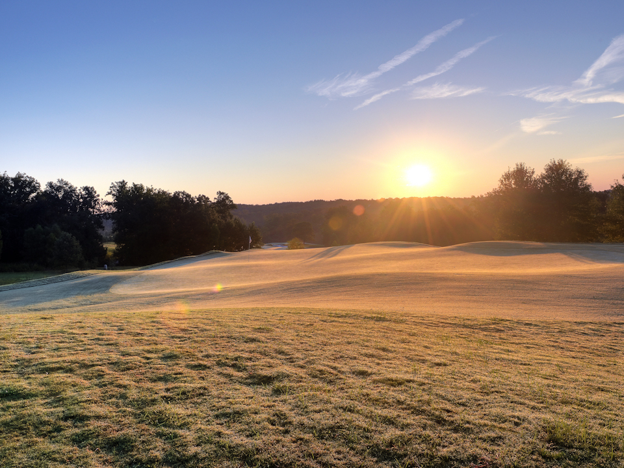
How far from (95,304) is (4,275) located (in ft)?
93.9

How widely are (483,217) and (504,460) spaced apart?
57698mm

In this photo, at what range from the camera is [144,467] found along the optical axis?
3189mm

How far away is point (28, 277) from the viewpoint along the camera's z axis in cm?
2979

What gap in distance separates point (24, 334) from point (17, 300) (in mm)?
10269

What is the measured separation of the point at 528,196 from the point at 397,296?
36489 mm

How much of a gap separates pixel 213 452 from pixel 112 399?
1.76 meters

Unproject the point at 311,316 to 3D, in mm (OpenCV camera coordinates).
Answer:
(0, 1989, 8485)

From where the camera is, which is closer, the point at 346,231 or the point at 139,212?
the point at 139,212

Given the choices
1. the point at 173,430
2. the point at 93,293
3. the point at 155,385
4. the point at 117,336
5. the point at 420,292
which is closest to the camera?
the point at 173,430

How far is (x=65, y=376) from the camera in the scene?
16.1 ft

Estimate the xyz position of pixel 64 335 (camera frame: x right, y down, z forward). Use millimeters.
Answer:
(-4694, 1926, 6779)

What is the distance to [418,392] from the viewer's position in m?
4.41

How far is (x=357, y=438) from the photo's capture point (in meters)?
3.47

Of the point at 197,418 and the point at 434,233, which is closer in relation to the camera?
the point at 197,418

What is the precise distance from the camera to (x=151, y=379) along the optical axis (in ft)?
15.8

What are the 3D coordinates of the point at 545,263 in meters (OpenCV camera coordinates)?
(11.37, 1.45, 16.87)

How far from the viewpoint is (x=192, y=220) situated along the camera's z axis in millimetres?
48389

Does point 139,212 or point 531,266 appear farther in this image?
point 139,212

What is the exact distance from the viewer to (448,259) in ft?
63.1

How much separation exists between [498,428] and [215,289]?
13255mm

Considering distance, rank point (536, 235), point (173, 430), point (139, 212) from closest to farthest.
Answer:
point (173, 430) < point (536, 235) < point (139, 212)

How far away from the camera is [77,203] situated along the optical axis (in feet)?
184
